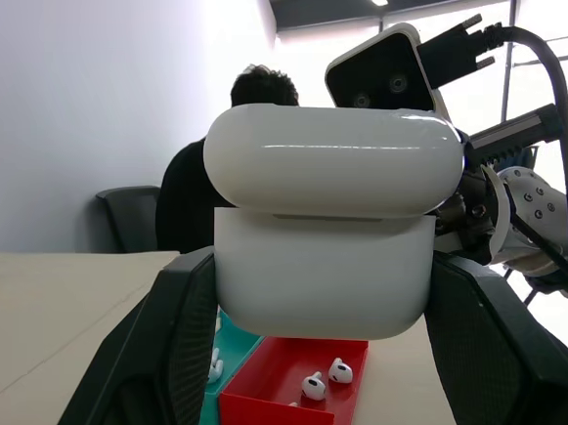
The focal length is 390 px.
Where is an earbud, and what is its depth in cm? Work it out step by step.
Pixel: (340, 373)
Endpoints: (330, 366), (352, 377)
Span in pixels = sqrt((352 - 330)^2 + (377 - 366)^2) = 25 px
Actual span ≈ 1.9 cm
Depth = focal length * actual span / span in pixels = 390 * 1.9 / 25 = 29.6 cm
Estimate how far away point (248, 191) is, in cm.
7.7
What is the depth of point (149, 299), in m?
0.071
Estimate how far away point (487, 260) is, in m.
0.182
